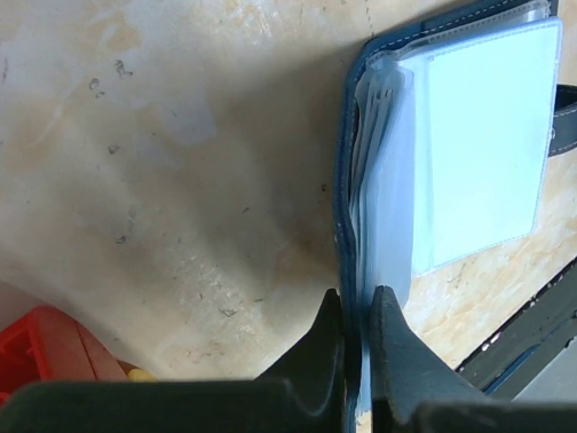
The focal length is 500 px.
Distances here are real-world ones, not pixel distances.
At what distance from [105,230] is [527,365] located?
35.2 centimetres

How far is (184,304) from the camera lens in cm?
16.2

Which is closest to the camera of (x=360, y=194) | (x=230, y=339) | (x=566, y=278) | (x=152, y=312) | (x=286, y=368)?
(x=286, y=368)

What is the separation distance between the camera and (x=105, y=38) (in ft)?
0.373

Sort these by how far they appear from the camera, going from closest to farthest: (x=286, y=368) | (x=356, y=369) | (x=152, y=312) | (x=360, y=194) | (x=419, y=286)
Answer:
(x=286, y=368)
(x=356, y=369)
(x=360, y=194)
(x=152, y=312)
(x=419, y=286)

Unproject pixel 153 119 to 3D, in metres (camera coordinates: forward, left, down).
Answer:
(0.128, 0.032, -0.023)

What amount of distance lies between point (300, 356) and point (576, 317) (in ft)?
1.202

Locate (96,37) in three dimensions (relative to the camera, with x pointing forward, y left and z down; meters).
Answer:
(0.112, 0.040, -0.038)

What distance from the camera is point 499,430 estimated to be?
0.030 meters

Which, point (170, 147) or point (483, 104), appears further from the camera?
point (483, 104)

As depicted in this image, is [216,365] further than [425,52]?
Yes

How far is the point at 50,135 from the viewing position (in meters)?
0.118

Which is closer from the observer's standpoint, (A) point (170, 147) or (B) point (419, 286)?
(A) point (170, 147)

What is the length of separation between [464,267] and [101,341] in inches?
6.81

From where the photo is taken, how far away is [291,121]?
5.82 inches

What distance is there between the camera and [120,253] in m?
0.142

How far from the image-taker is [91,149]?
124 mm

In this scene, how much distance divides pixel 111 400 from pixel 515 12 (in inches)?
6.63

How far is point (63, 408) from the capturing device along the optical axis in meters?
0.035

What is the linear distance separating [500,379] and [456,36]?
29.2 centimetres

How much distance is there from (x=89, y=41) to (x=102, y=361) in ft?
0.263

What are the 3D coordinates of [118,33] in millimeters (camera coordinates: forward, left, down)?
(114, 36, -39)

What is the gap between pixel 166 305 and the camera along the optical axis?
6.25 inches
